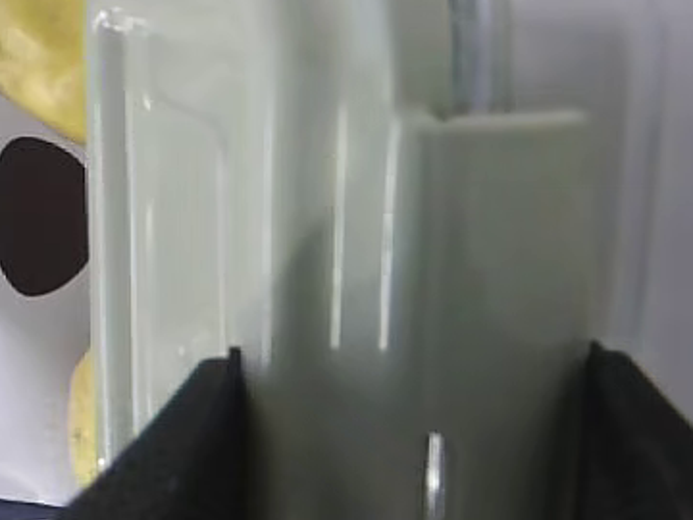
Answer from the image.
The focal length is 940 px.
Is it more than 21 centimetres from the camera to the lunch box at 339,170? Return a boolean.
False
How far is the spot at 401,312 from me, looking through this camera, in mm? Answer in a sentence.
The z-distance from the camera to the spot at 401,312 is 90 millimetres.
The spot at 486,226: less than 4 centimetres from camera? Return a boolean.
False
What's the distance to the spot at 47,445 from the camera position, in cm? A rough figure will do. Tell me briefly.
The spot at 47,445 is at a depth of 35 centimetres.
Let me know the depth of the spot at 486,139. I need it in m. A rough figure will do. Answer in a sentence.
In camera coordinates, the spot at 486,139 has a depth of 0.09 metres.
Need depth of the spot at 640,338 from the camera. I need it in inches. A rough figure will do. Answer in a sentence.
Seen from the camera, the spot at 640,338 lies at a depth of 6 inches.
